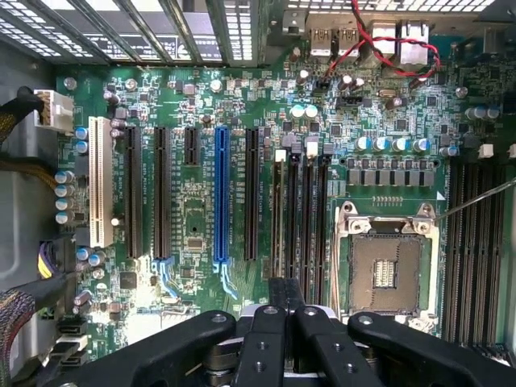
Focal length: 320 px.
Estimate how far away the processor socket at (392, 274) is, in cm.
22.9
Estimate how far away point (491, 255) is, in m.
0.224
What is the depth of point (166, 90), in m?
0.215
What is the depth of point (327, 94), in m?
0.216
